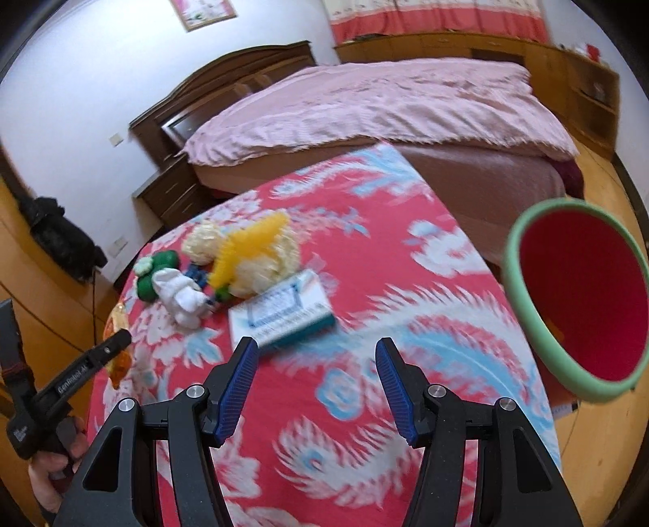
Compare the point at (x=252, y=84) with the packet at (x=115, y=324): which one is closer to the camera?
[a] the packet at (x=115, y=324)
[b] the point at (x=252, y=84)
a
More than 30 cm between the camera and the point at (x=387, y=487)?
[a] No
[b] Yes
a
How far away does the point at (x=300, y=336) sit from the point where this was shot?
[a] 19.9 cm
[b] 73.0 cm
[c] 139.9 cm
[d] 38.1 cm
a
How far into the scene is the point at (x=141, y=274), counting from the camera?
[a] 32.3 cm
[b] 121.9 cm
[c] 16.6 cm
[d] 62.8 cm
a
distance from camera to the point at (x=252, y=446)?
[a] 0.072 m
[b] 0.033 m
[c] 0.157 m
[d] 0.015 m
c
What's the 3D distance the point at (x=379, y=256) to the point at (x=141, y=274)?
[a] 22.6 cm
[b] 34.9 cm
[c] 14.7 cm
b
